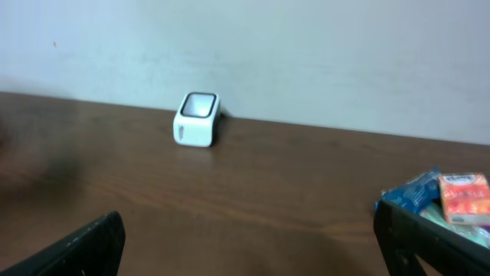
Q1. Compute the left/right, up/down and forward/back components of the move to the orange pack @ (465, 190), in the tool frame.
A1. right 32.6 cm, down 15.1 cm, forward 22.8 cm

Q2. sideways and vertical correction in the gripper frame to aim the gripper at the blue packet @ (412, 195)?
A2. right 25.3 cm, down 16.3 cm

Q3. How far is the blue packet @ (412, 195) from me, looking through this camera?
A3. 37.0 cm

